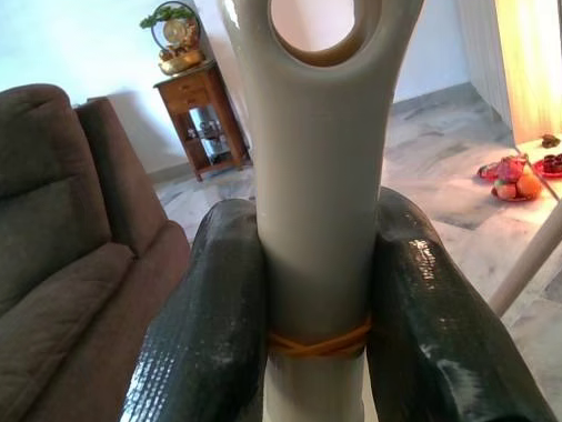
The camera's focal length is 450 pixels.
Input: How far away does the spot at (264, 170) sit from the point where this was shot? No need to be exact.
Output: 0.08 m or so.
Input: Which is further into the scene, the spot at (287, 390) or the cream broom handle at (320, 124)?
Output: The spot at (287, 390) is the more distant one.
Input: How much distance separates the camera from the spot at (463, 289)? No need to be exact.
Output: Around 0.07 m.
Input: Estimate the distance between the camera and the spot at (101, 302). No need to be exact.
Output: It's 0.94 m away.
